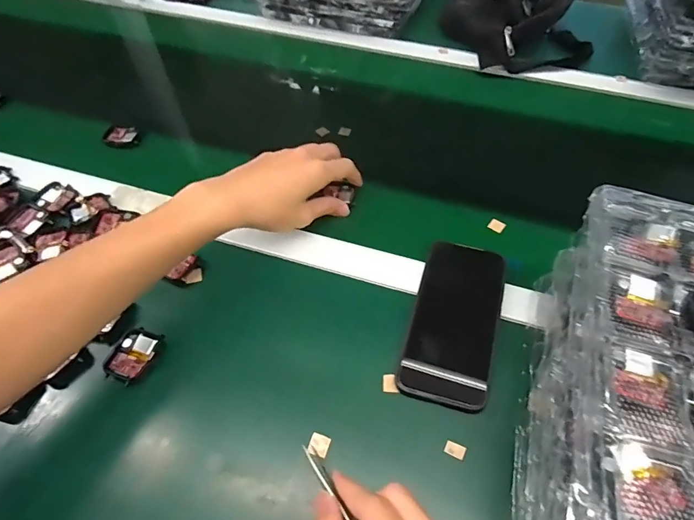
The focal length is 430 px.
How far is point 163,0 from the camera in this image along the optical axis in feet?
2.738

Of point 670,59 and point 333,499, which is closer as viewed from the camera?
point 333,499

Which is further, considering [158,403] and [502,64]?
[502,64]

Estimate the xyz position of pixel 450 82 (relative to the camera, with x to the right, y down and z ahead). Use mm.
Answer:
(199, -339, 809)

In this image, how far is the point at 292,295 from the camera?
1.553ft

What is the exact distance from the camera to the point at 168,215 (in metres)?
0.364

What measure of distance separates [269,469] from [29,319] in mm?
255

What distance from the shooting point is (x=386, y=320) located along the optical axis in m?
0.491

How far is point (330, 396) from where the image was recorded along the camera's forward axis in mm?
478

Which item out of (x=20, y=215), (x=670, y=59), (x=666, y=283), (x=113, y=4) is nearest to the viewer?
(x=666, y=283)

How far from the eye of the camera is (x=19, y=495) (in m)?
0.356

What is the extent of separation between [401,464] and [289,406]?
132mm

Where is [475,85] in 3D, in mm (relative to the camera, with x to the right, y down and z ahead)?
(256, -345, 832)

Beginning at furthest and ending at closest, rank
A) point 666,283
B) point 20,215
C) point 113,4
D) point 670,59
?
point 113,4 → point 670,59 → point 20,215 → point 666,283

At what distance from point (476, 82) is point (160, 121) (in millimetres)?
683

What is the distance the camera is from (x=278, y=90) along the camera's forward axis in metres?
0.907

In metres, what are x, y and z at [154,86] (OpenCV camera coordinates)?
(-0.403, -0.367, 0.953)

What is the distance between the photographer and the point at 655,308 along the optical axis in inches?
10.27

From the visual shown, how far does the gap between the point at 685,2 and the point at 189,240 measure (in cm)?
71.8

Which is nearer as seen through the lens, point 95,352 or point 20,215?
point 95,352

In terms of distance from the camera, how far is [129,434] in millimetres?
403

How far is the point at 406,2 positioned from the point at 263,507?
73.5cm

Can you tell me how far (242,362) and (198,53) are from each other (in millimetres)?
755
